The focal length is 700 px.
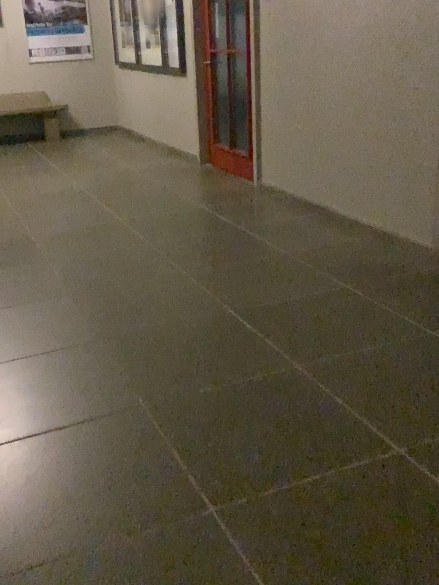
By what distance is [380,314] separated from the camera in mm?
3406

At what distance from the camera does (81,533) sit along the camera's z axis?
2059 millimetres

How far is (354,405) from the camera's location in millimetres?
2649

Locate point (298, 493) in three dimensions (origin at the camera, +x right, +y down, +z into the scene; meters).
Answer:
(0.24, 0.62, 2.19)

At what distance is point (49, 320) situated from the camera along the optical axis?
139 inches

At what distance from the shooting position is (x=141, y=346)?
3209 millimetres

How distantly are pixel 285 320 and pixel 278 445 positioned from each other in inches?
40.8

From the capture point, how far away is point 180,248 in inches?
179

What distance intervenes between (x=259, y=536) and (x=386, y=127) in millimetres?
3001

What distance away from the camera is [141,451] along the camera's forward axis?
244 centimetres

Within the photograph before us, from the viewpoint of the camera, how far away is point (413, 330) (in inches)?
127

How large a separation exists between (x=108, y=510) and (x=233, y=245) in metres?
2.63

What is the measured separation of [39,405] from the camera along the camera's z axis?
108 inches

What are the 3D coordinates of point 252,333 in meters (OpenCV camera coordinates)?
(0.15, 0.19, 3.28)

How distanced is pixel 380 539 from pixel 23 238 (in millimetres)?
3618

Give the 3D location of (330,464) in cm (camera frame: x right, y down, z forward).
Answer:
(36, 56, 232)
